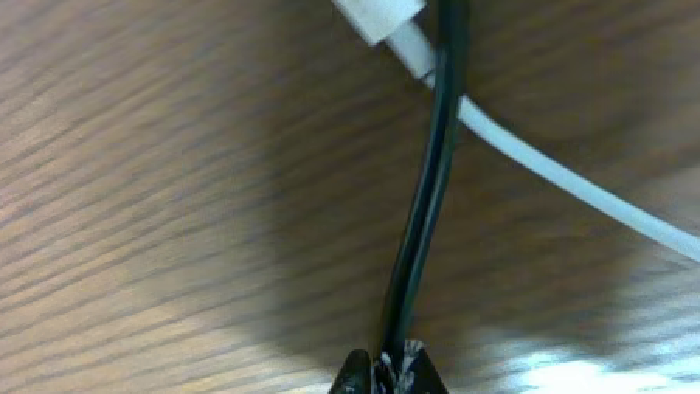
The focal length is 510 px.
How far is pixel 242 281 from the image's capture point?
0.10 metres

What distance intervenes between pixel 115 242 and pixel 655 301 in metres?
0.11

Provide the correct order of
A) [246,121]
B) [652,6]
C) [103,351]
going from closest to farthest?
[652,6] → [246,121] → [103,351]

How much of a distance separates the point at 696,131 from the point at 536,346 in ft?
0.15

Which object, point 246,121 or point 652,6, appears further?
point 246,121

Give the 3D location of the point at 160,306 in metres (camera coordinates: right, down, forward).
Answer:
(-0.042, 0.024, 0.112)

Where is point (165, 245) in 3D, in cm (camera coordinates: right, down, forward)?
(-3.9, 1.0, 10.8)

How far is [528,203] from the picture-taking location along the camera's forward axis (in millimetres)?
85

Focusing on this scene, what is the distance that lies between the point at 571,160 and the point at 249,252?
6.3 cm

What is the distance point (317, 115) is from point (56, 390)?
0.325 feet

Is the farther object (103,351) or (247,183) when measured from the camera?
(103,351)

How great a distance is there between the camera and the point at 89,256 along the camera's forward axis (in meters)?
0.12

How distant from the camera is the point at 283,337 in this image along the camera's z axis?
105 millimetres

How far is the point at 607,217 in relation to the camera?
8.2 centimetres

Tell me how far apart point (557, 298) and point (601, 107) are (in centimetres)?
3.4

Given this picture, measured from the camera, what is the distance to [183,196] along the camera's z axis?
104mm

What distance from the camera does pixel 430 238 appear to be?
0.09 metres

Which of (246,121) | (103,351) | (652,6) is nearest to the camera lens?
(652,6)

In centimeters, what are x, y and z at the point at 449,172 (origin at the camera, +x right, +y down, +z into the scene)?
(1.7, -0.4, 8.7)

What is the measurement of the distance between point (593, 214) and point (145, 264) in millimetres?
91

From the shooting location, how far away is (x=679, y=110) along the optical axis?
0.249 feet

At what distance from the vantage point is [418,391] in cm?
7.3
